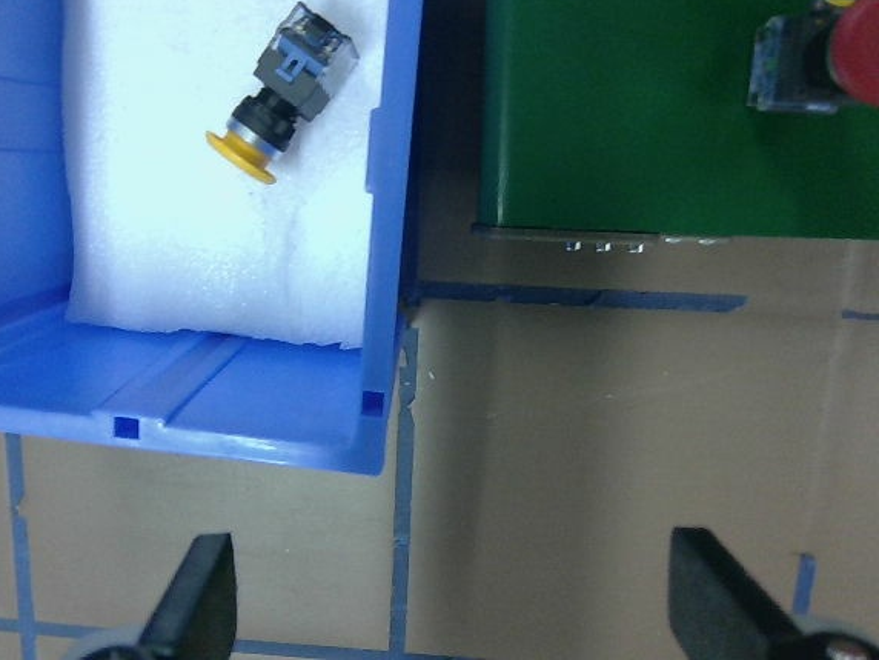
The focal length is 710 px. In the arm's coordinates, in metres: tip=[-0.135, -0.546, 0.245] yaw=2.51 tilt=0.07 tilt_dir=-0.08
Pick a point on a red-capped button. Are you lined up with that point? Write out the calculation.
Red-capped button: pixel (853, 51)
Where the gripper would land: (442, 328)
Error right in the picture ~ 0.141 m
Error up in the picture ~ 0.123 m
Picture right, in the arm's axes = (cos(yaw), sin(yaw)) = (cos(2.51), sin(2.51)) = (-0.807, 0.590)
Picture up, in the arm's axes = (-sin(yaw), cos(yaw)) = (-0.590, -0.807)
Move = error right * picture right + error up * picture up = 0.141 * (-0.807, 0.590) + 0.123 * (-0.590, -0.807) = (-0.186, -0.016) m
Target = tip + move = (-0.135, -0.546) + (-0.186, -0.016) = (-0.321, -0.562) m
Length of the move = sqrt((-0.186)**2 + (-0.016)**2) = 0.187 m
Lined up (within 0.02 m)? 0.187 >= 0.02, so no
